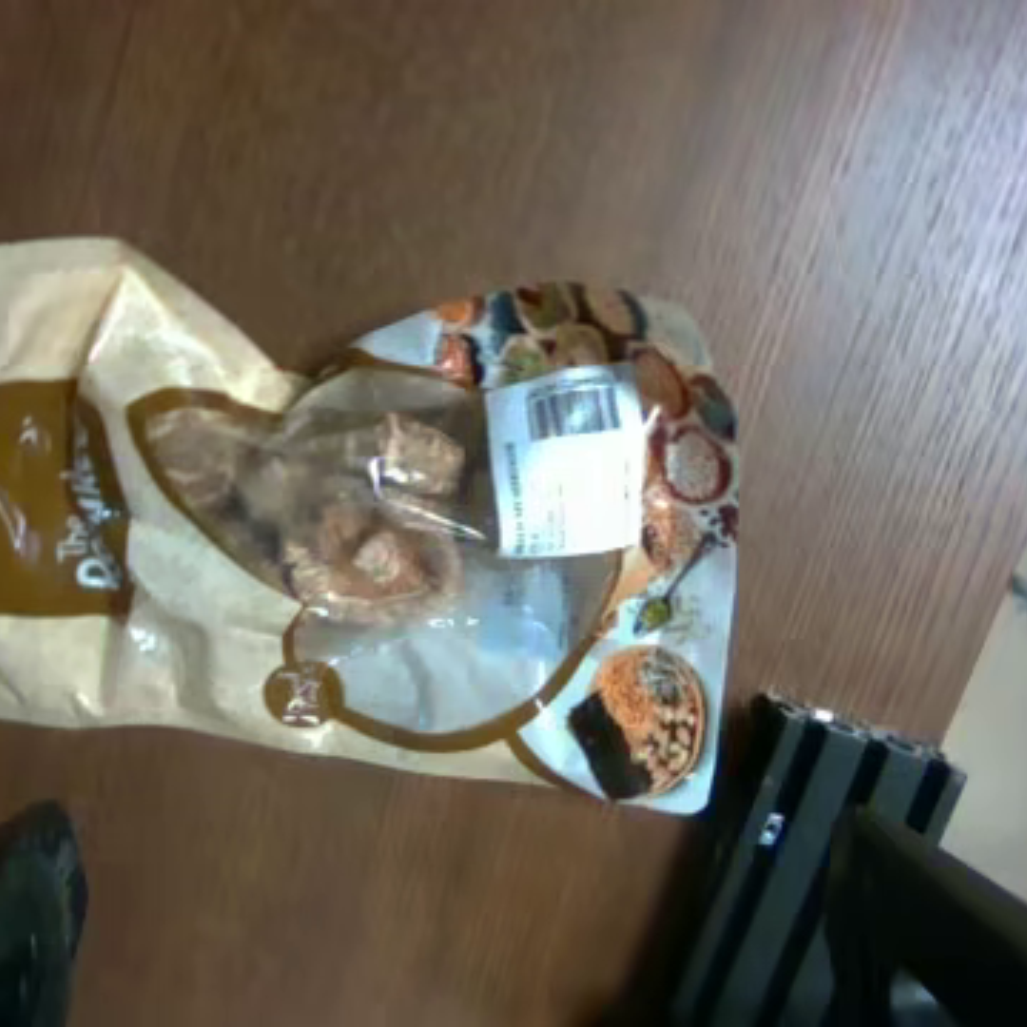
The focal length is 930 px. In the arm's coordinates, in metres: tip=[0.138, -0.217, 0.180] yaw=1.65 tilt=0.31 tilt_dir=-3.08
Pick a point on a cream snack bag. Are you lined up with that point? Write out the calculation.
Cream snack bag: pixel (386, 566)
Going straight down, the gripper lands at: (455, 569)
Gap right in the image ≈ -0.019 m
Gap up in the image ≈ 0.002 m
Image right, in the arm's axes = (cos(yaw), sin(yaw)) = (cos(1.65), sin(1.65)) = (-0.079, 0.997)
Image up, in the arm's axes = (-sin(yaw), cos(yaw)) = (-0.997, -0.079)
Move = gap right * image right + gap up * image up = -0.019 * (-0.079, 0.997) + 0.002 * (-0.997, -0.079) = (0.000, -0.019) m
Target = tip + move = (0.138, -0.217) + (0.000, -0.019) = (0.138, -0.236) m
Length of the move = sqrt(0.000^2 + (-0.019)^2) = 0.019 m
Lined up (within 0.02 m)? 0.019 < 0.02, so yes
